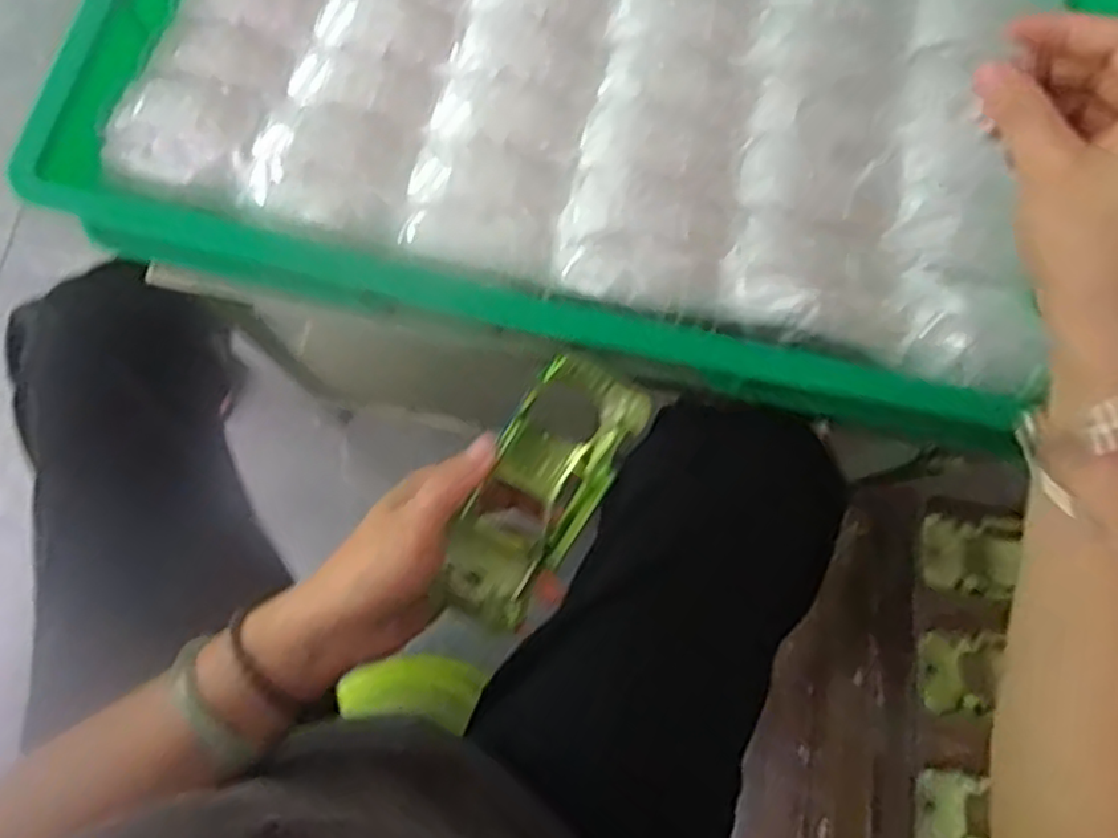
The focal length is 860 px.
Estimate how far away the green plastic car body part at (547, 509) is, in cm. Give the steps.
Endpoints: (607, 369), (461, 613)
Physical size: about 13.5 cm
Size in pixels = sqrt((607 - 461)^2 + (613 - 369)^2) = 284 px
Depth = focal length * physical size / size in pixels = 860 * 13.5 / 284 = 40.9 cm
